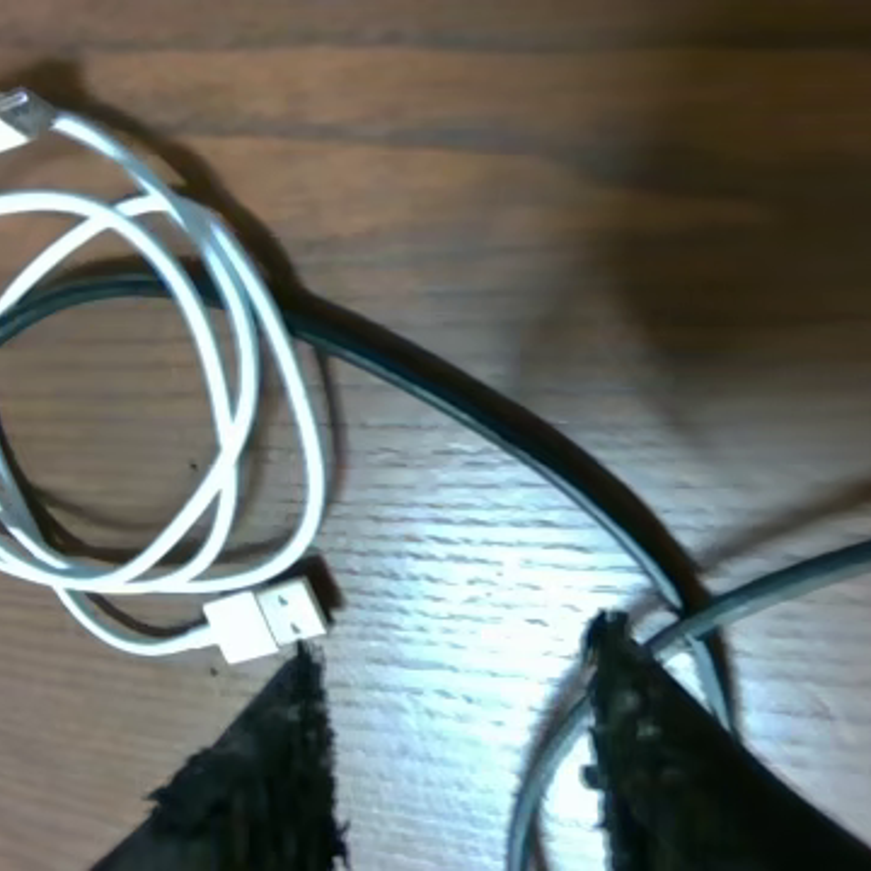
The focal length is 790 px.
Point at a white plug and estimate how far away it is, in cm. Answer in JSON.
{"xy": [267, 618], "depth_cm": 16.0}
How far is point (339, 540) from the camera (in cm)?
15.3
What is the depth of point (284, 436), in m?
0.151
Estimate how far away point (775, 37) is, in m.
0.110
